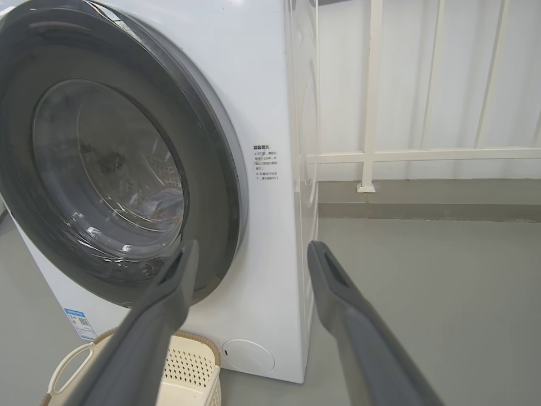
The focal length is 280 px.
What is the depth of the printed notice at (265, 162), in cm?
36.0
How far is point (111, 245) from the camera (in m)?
0.504
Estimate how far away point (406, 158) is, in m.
1.063
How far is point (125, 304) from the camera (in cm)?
49.6
